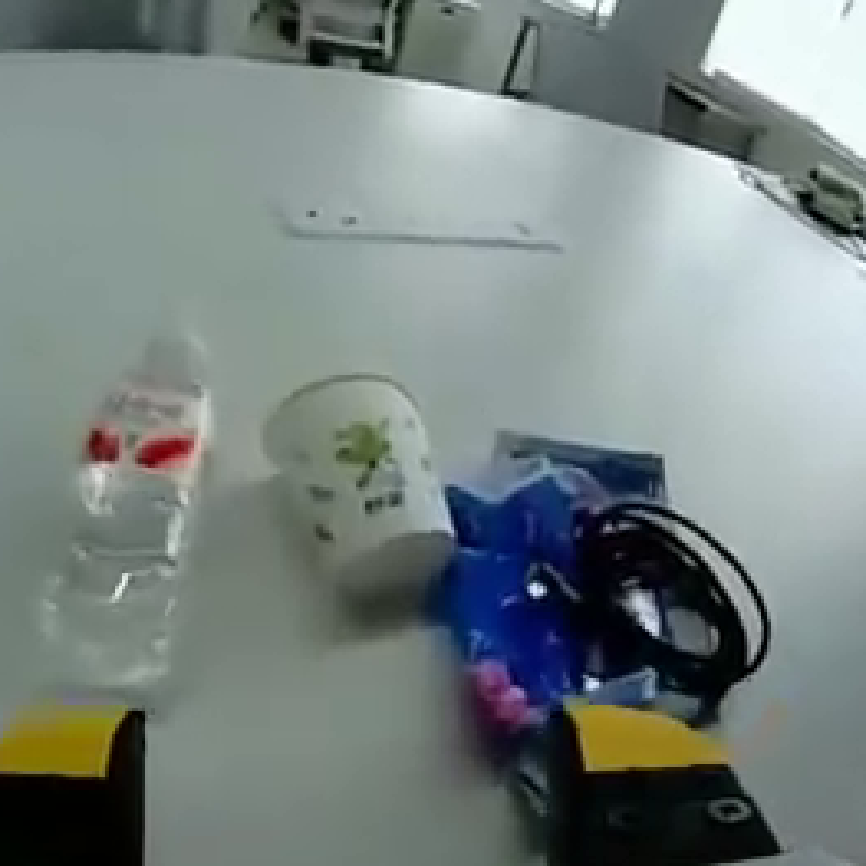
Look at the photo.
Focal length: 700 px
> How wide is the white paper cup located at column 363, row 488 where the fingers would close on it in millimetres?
About 61 millimeters.
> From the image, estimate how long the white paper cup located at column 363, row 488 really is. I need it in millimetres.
About 97 millimeters.
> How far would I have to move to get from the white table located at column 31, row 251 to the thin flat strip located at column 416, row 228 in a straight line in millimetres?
About 324 millimeters.
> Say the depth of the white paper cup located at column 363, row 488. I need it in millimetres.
About 269 millimeters.
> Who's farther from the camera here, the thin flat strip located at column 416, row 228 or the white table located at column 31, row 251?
The thin flat strip.
